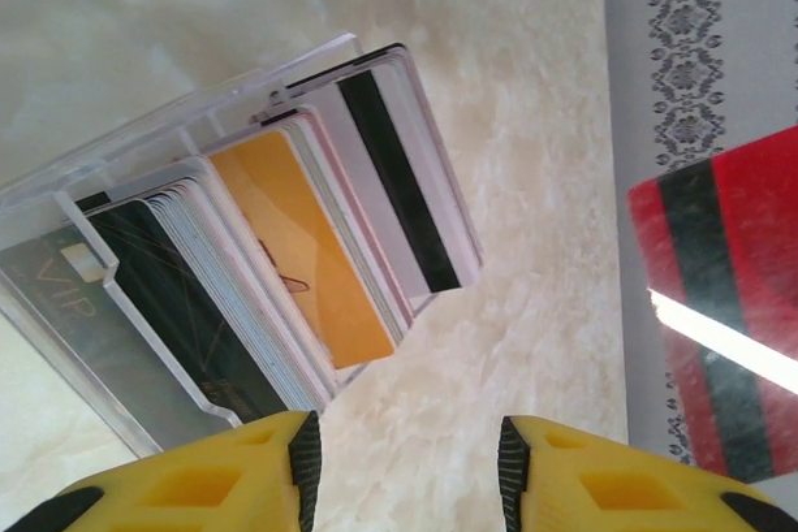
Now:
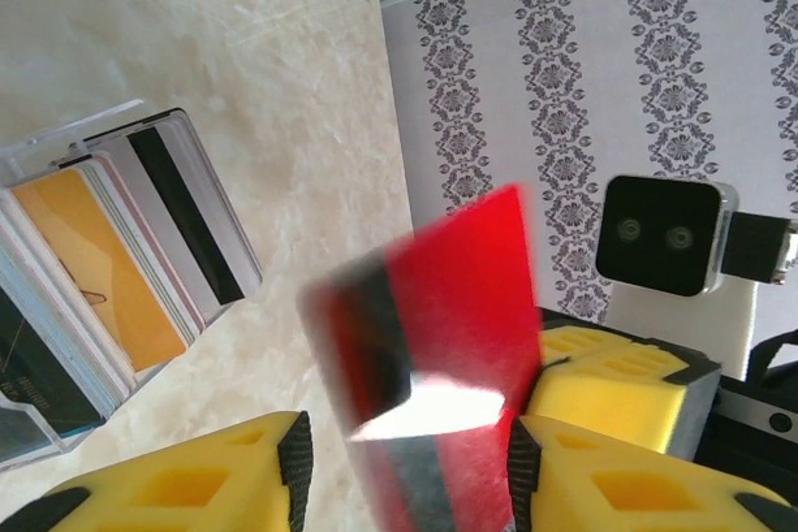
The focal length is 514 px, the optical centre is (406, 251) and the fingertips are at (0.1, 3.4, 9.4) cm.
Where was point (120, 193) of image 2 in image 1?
[328, 158]
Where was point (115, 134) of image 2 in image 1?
[322, 80]
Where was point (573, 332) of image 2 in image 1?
out of view
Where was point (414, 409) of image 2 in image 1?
out of view
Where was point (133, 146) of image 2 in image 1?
[343, 95]
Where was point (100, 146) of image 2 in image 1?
[306, 96]
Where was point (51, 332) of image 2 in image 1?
[252, 334]
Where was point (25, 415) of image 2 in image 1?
[226, 422]
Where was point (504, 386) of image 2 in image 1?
out of view
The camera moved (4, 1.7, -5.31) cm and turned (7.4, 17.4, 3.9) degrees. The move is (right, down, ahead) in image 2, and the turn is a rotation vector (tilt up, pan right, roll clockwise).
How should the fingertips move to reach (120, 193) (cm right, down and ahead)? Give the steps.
In image 1: (328, 158)
Lens distortion: small
With the camera's turn undone = (328, 158) rotated by (-7.4, -17.4, -3.9) degrees = (153, 232)
Shift in y = 232 - 193 = 39 px
Pixels from centre = 232 - 251 = -19 px
Depth = (focal length · move down - pixels from centre · move ahead) / shift = (514 · 1.7 - (-19) · (-5.31)) / 39 = (873.8 - 100.89) / 39 = 772.91 / 39 = 19.8 cm
Right of the camera = (x - centre x) · depth / focal length = (120 - 406) · 19.8 / 514 = -11.0 cm
Down from the camera = (y - centre y) · depth / focal length = (193 - 251) · 19.8 / 514 = -2.2 cm
From the fingertips = (right, down, depth) - fingertips = (-11.0, -2.2, 19.8) - (0.1, 3.4, 9.4) = (-11.1, -5.6, 10.4) cm
Between the fingers? no
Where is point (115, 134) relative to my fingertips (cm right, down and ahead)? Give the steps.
In image 1: (322, 80)
Lens distortion: small, but the point shifts too little to triangulate reliably
Depth by eye ≈ 20.8 cm
Right of the camera = (x - centre x) · depth / focal length = (115 - 406) · 20.8 / 514 = -11.8 cm
Down from the camera = (y - centre y) · depth / focal length = (134 - 251) · 20.8 / 514 = -4.7 cm
From the fingertips = (right, down, depth) - fingertips = (-11.8, -4.7, 20.8) - (0.1, 3.4, 9.4) = (-11.9, -8.1, 11.4) cm
Between the fingers? no
